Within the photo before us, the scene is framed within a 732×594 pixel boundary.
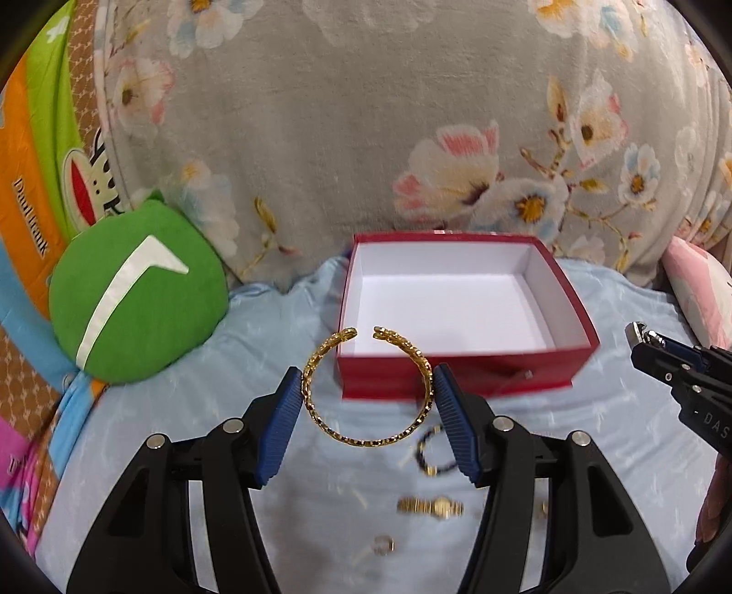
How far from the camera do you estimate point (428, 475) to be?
245mm

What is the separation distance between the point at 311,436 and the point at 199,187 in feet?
1.376

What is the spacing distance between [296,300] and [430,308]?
221 millimetres

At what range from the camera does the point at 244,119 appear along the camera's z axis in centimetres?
32.6

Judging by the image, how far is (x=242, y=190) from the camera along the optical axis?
405mm

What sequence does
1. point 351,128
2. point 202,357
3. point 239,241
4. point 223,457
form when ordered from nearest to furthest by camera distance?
point 223,457, point 351,128, point 202,357, point 239,241

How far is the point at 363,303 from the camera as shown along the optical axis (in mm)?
467

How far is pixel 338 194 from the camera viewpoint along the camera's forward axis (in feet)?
1.423

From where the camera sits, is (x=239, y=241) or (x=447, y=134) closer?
(x=447, y=134)

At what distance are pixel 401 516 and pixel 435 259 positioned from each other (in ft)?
1.314

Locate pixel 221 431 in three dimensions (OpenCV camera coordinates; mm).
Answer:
(-42, 39, 67)

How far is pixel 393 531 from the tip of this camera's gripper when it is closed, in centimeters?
19.9

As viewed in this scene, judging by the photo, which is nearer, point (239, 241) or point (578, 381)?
point (578, 381)

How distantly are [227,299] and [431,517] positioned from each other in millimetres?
487

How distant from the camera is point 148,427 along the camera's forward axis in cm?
27.6

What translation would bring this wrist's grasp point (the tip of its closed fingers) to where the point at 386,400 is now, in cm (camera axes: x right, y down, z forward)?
(2.5, 9.3, 20.2)

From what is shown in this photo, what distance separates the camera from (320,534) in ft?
0.634

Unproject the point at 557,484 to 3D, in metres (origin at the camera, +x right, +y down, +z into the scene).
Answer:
(0.054, 0.053, 0.052)

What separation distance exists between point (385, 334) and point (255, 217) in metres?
0.396

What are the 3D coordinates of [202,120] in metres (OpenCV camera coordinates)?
(-0.250, -0.269, 0.314)

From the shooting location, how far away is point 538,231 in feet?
1.583

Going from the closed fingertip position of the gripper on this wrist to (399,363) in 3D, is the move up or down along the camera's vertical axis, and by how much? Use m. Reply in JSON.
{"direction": "down", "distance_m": 0.034}

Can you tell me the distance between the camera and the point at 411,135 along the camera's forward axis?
363 millimetres

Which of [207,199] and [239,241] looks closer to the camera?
[207,199]

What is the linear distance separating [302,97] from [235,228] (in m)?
0.253

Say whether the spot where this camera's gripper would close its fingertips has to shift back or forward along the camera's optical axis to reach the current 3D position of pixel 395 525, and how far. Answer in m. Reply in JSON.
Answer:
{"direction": "forward", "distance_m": 0.071}

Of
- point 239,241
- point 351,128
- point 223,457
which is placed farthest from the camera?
point 239,241
